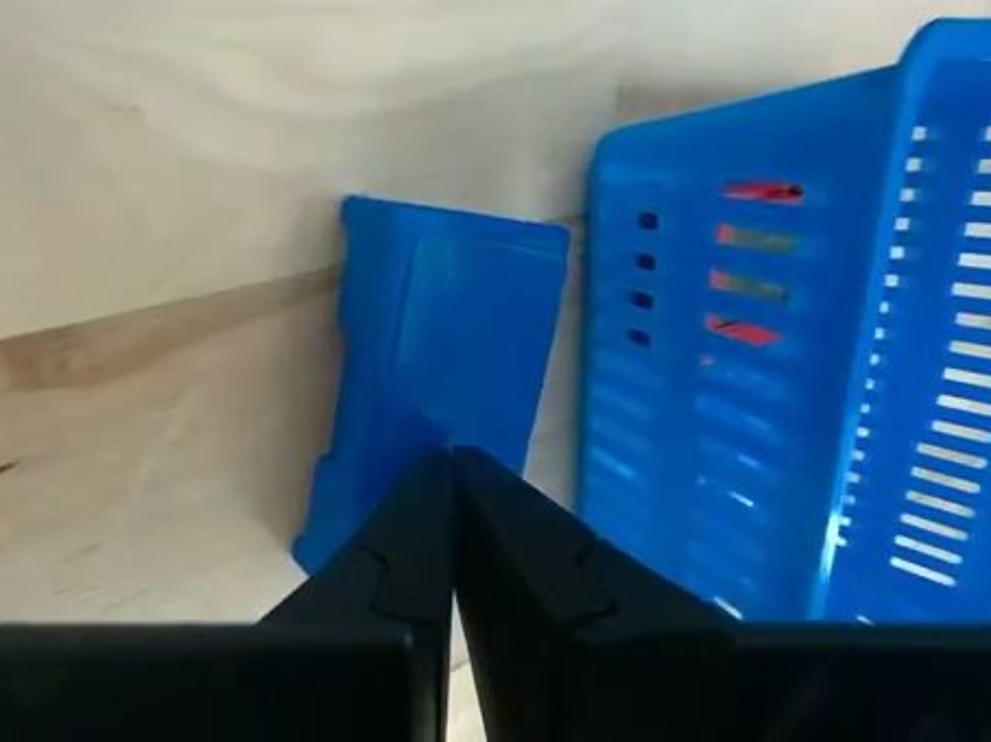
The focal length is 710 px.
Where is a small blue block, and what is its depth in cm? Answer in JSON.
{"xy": [452, 273], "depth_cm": 9.4}
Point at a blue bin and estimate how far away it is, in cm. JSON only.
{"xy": [834, 262], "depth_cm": 9.1}
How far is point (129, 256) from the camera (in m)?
0.09
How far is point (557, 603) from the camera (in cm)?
6.1
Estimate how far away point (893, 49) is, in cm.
17.2
